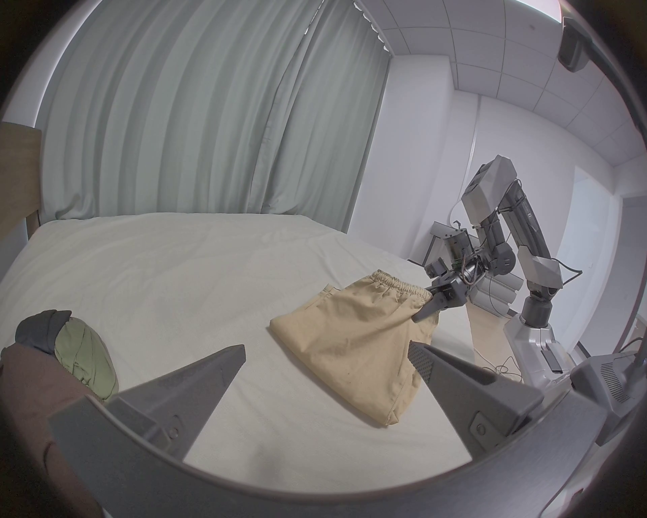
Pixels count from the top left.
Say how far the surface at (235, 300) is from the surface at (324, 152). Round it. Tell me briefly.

Approximately 62 inches.

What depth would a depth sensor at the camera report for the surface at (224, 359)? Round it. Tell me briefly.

I'd say 3 inches.

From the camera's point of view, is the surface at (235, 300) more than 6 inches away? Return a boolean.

True

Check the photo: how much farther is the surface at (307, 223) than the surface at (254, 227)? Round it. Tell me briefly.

Around 18 inches, I think.

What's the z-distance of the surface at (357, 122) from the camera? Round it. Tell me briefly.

I'd estimate 62 inches.

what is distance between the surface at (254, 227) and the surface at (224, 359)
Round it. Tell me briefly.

About 37 inches.

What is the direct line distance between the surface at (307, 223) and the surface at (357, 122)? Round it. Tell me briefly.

It's about 51 inches.

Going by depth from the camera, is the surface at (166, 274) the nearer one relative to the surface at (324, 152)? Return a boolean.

True

